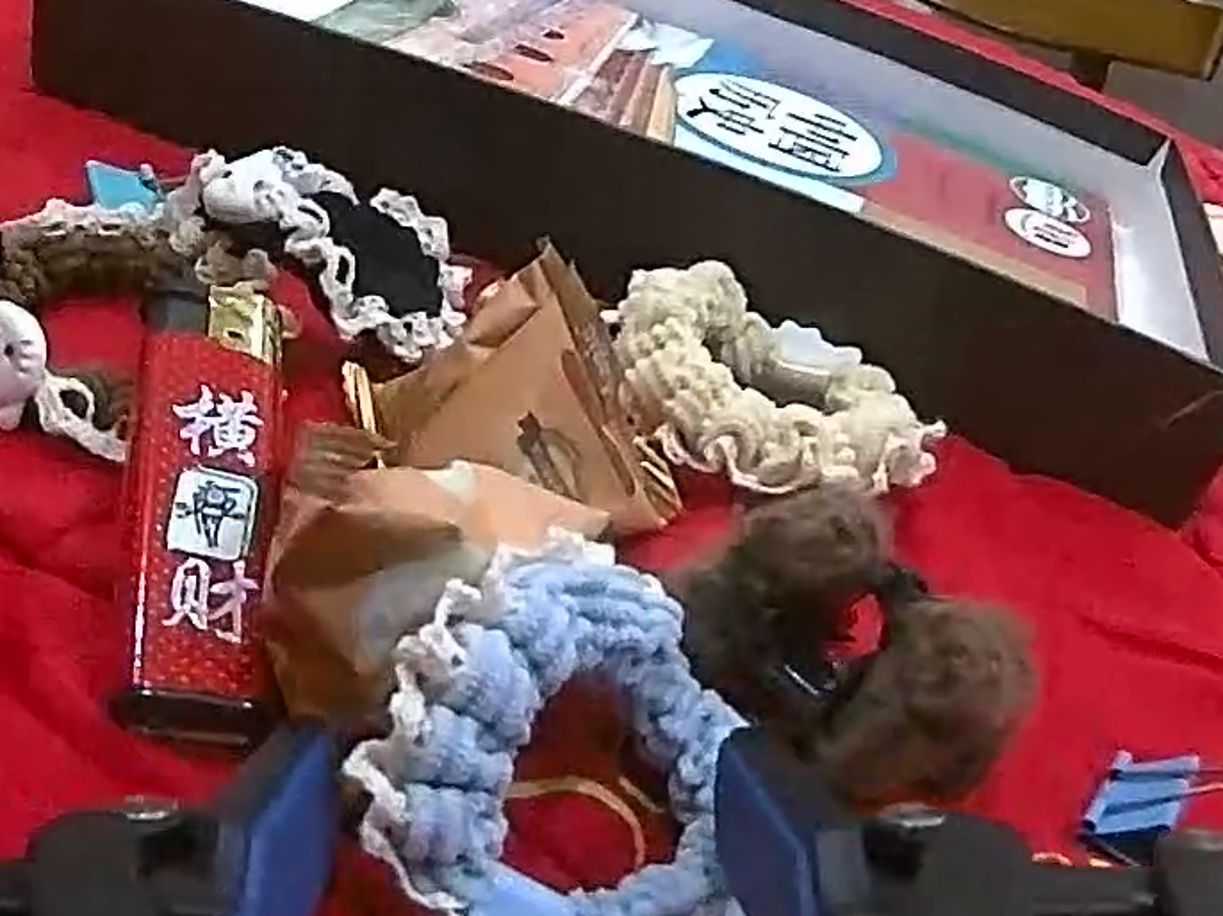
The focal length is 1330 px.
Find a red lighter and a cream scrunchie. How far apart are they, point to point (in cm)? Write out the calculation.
Red lighter: at (213, 412), depth ≈ 20.7 cm
Cream scrunchie: at (737, 403), depth ≈ 24.6 cm
Offset in the image plane ≈ 8.9 cm
Depth offset = 24.6 - 20.7 = 3.9 cm
Total distance = √(offset in the image plane² + depth offset²) = √(8.9² + 3.9²) = 9.7 cm
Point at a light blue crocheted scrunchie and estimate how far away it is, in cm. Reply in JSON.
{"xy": [558, 613], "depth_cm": 16.3}
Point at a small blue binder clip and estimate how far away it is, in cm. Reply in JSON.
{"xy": [1143, 797], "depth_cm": 19.5}
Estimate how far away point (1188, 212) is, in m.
0.386
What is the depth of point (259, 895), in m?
0.092
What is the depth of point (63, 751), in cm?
16.9
